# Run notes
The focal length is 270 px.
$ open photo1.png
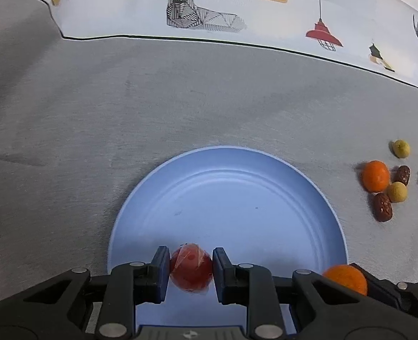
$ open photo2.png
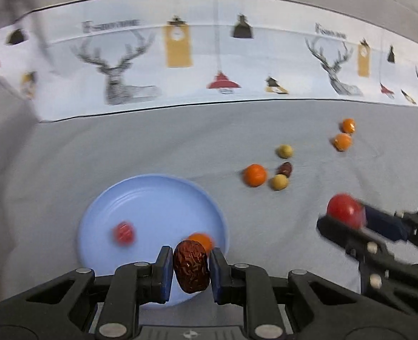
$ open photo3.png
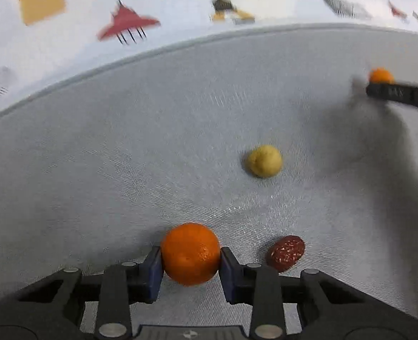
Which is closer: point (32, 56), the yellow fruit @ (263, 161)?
the yellow fruit @ (263, 161)
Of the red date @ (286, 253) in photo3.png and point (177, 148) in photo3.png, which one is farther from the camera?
point (177, 148) in photo3.png
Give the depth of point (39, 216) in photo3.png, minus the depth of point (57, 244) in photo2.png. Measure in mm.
-141 millimeters
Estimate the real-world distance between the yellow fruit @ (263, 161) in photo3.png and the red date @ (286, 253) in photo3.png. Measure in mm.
70 millimeters
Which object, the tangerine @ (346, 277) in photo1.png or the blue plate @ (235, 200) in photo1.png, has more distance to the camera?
the blue plate
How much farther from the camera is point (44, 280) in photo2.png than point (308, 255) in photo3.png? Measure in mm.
95 millimeters
